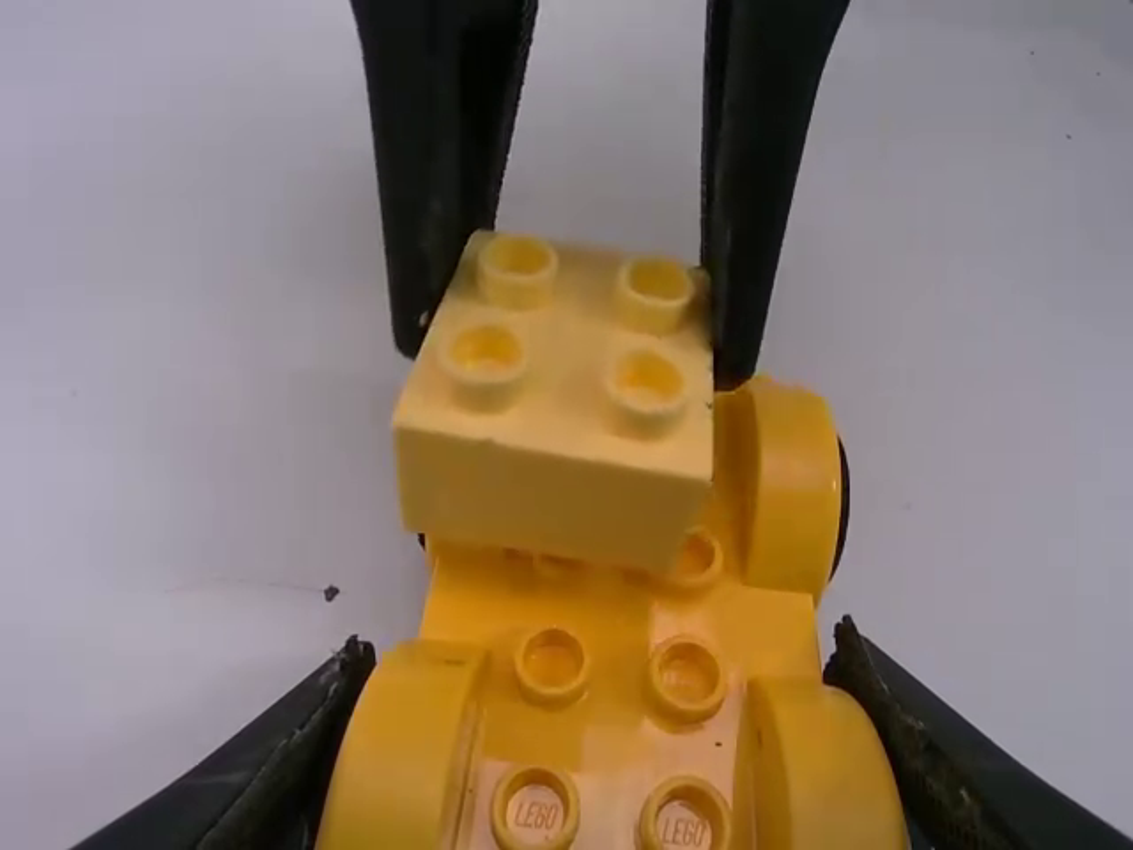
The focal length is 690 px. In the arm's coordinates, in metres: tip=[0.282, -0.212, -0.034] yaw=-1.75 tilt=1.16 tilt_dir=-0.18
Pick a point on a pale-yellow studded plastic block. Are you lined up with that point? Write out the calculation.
Pale-yellow studded plastic block: pixel (553, 417)
Where the gripper would land, going straight down: (585, 682)
Error right in the image ≈ -0.003 m
Error up in the image ≈ 0.013 m
Image right, in the arm's axes = (cos(yaw), sin(yaw)) = (cos(-1.75), sin(-1.75)) = (-0.178, -0.984)
Image up, in the arm's axes = (-sin(yaw), cos(yaw)) = (0.984, -0.178)
Move = error right * image right + error up * image up = -0.003 * (-0.178, -0.984) + 0.013 * (0.984, -0.178) = (0.013, 0.001) m
Target = tip + move = (0.282, -0.212) + (0.013, 0.001) = (0.295, -0.211) m
Length of the move = sqrt(0.013^2 + 0.001^2) = 0.013 m
Lined up (within 0.02 m)? 0.013 < 0.02, so yes
